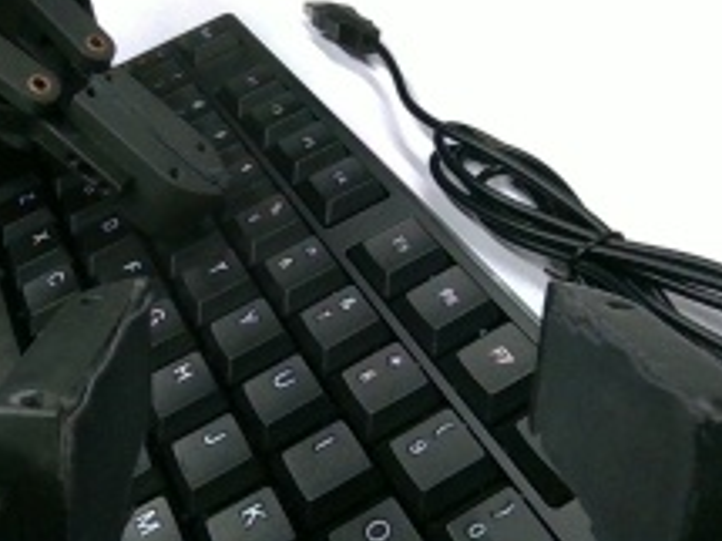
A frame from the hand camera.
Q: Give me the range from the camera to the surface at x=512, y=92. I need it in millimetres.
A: The depth is 243 millimetres.
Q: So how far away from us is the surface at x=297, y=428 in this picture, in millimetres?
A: Around 149 millimetres.
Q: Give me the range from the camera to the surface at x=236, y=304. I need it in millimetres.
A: Depth: 172 millimetres.
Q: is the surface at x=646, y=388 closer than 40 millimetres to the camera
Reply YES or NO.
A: NO
